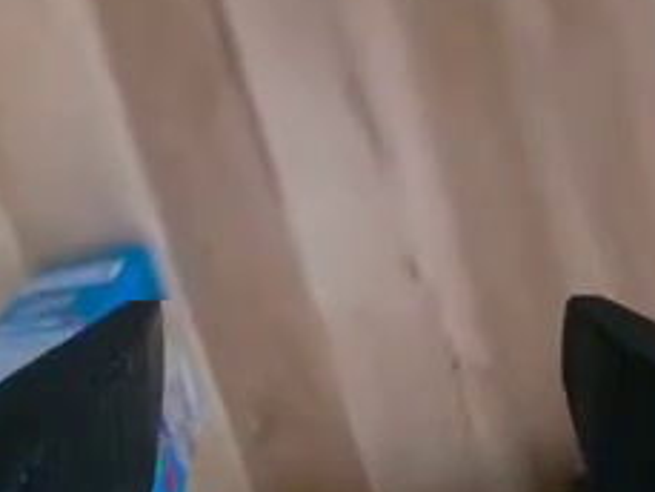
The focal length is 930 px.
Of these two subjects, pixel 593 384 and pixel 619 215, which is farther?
pixel 619 215

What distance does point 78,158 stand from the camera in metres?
0.324

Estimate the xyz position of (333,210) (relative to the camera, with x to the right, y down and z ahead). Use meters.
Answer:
(0.002, -0.013, 0.330)

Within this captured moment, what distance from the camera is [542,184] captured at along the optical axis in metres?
0.326

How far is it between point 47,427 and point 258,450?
0.966ft

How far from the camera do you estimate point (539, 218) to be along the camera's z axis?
33.0 centimetres

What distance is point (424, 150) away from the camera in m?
0.323

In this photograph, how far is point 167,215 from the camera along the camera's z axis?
33.1 centimetres

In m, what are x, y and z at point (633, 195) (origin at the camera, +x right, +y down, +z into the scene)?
(0.106, -0.018, 0.328)

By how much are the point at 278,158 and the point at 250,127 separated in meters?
0.015

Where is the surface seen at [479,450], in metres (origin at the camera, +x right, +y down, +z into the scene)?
(0.057, 0.077, 0.359)

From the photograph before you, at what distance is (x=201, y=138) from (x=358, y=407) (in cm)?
11.7

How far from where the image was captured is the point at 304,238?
33.3 centimetres

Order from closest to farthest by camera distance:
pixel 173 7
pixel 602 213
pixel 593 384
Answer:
1. pixel 593 384
2. pixel 173 7
3. pixel 602 213

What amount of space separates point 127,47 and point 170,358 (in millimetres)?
117

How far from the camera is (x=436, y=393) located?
0.352 metres

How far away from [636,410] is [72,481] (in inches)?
2.03

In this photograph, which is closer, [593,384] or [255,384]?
[593,384]

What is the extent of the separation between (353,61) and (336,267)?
74 mm

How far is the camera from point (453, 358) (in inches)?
13.68

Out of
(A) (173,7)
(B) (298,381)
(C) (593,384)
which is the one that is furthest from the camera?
(B) (298,381)

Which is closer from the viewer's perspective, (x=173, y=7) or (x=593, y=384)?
(x=593, y=384)

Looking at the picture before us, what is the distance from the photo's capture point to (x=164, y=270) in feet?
1.106
